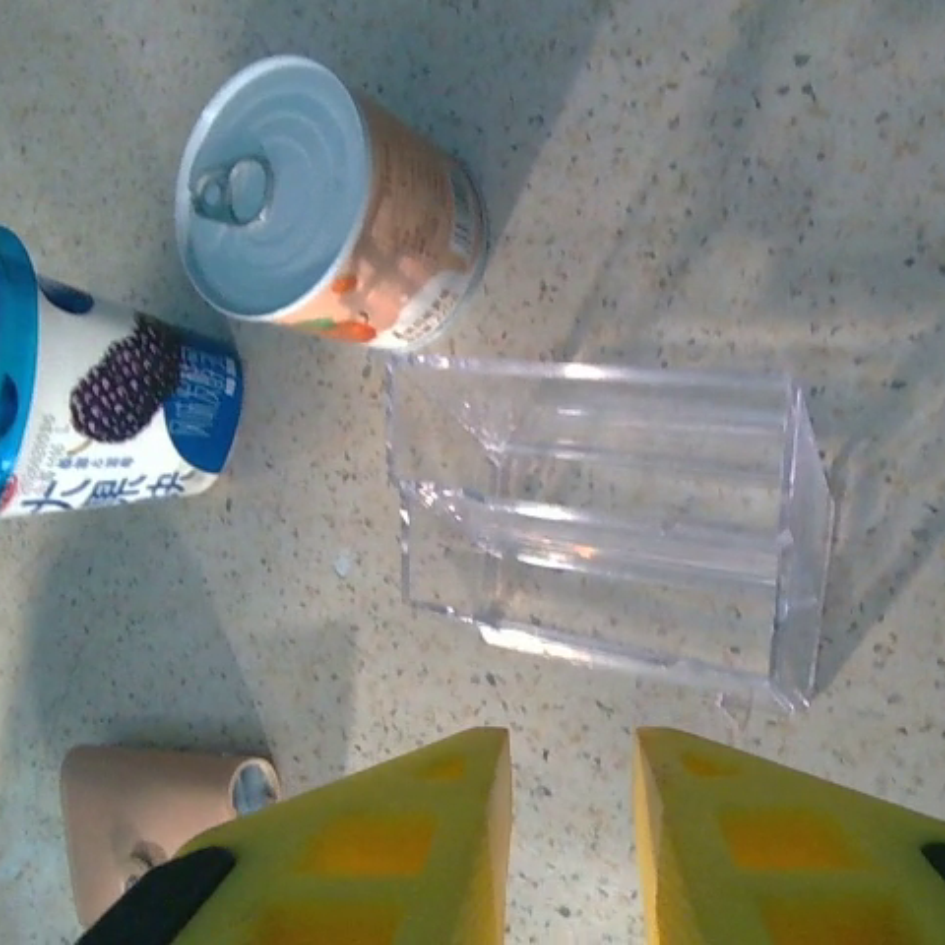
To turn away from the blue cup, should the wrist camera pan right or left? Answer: right
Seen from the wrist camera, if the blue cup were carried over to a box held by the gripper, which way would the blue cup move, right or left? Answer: right
